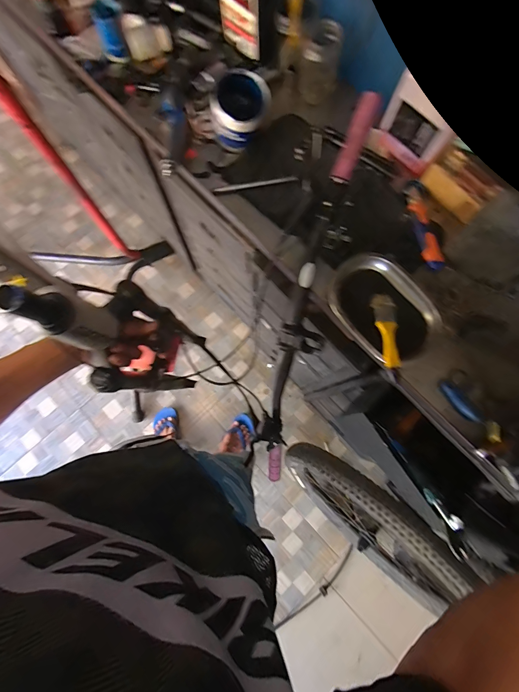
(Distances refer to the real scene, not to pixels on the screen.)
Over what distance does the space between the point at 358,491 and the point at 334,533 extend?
68.0 cm

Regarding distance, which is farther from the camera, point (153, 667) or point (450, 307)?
point (450, 307)

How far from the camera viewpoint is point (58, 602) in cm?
17.1

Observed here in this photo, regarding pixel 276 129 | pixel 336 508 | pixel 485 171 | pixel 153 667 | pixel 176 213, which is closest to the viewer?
pixel 153 667

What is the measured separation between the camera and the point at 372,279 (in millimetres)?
588

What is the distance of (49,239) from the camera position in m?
1.499

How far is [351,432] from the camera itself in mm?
1285

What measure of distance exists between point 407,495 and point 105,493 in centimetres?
66.7

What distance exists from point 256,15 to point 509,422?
88.8cm

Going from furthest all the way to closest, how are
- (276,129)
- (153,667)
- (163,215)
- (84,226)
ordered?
(84,226), (163,215), (276,129), (153,667)

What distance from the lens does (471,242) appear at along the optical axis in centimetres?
54.7

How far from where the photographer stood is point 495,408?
1.826ft

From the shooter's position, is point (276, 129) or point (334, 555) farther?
point (334, 555)

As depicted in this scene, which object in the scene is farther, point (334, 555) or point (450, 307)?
point (334, 555)

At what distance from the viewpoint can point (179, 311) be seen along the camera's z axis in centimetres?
149.4

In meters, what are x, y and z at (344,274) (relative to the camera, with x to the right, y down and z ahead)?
(0.159, -0.134, 0.590)

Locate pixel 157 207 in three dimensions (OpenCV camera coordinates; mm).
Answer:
(-430, -583, 1330)

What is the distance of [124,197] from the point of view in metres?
1.465

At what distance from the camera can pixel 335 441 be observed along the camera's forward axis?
1364mm

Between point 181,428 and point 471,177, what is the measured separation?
125.0 cm

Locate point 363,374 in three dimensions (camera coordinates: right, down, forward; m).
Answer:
(0.240, 0.067, 0.732)

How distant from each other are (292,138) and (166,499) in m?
0.696

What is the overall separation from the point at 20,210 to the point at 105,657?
193.8 centimetres
